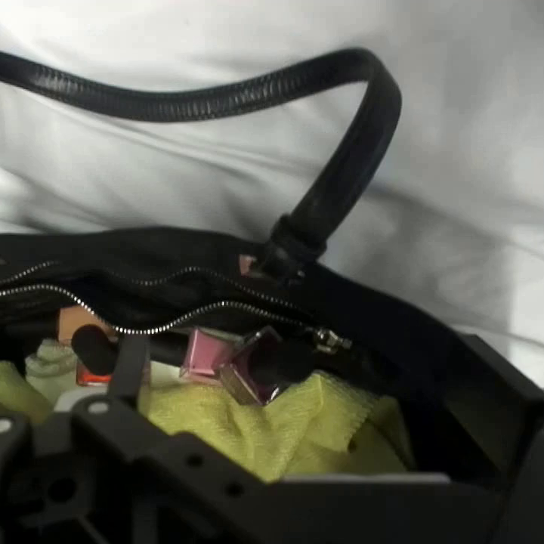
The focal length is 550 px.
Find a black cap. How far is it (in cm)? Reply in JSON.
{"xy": [94, 348], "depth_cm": 27.8}
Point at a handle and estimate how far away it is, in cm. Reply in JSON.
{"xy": [162, 102], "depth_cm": 27.5}
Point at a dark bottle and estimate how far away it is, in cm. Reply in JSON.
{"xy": [255, 368], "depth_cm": 28.3}
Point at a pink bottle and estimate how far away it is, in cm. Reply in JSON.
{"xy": [207, 354], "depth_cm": 29.0}
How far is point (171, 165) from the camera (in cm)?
29.1
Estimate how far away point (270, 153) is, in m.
0.273
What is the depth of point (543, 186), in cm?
25.3
